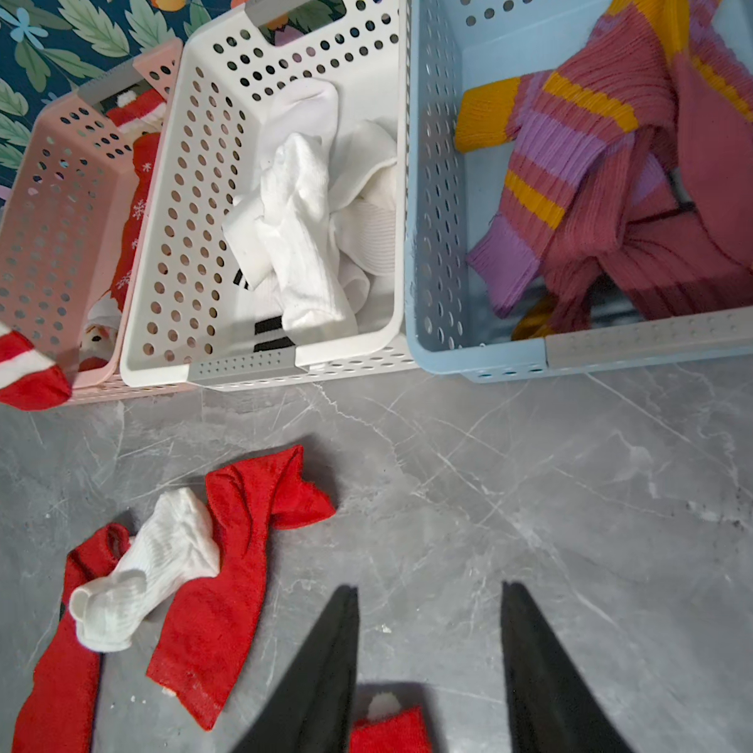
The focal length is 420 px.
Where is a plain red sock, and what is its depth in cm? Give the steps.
Position in the image: (261, 495)
Opposite edges: (162, 686), (298, 445)
Size in pixels = √((298 − 162)² + (686 − 445)²) = 277 px
True size ≈ 18.4 cm
Depth = focal length × true size ÷ size in pixels = 420 × 18.4 ÷ 277 = 27.9 cm
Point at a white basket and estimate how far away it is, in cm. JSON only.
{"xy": [191, 327], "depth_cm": 33.2}
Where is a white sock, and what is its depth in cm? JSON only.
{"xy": [174, 555], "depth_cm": 30.0}
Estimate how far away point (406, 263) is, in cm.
22.1
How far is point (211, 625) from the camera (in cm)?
29.5
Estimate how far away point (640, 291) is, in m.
0.211
